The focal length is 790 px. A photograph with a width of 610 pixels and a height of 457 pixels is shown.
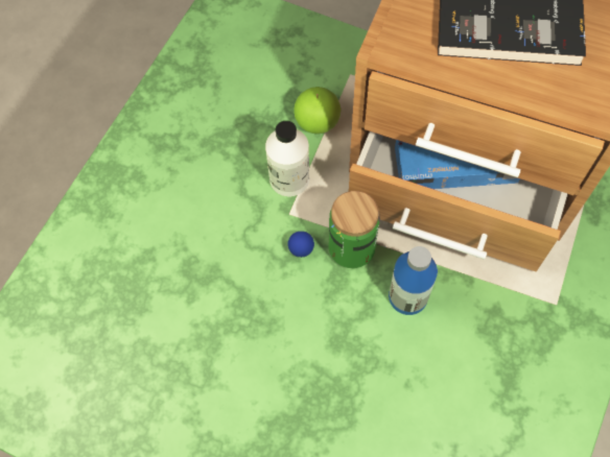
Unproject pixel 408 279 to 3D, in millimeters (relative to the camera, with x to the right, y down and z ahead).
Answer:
(138, 67, 1056)

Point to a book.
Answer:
[512, 19]

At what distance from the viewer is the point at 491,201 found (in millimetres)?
1212

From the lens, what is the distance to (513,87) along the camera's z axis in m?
0.970

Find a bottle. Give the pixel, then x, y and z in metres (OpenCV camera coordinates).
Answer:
(413, 281), at (0.144, 0.070, 1.055)

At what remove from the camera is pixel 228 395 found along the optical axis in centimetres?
111.3

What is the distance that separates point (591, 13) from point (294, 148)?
1.413ft

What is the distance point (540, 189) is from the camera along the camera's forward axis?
1220 mm

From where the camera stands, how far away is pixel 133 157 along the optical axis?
128.0 centimetres

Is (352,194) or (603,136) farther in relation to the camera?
(352,194)

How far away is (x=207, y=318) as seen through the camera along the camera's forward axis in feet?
3.810

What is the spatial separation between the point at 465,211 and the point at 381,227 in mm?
168

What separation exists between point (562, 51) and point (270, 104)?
1.670 feet

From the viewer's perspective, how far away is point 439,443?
1.079 metres

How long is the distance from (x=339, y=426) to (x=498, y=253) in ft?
1.110

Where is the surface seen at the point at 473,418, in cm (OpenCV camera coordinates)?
(23.2, 26.3, 109.3)

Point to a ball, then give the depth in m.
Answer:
(301,243), 1.167 m

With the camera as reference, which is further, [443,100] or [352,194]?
[352,194]

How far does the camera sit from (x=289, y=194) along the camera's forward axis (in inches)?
48.68
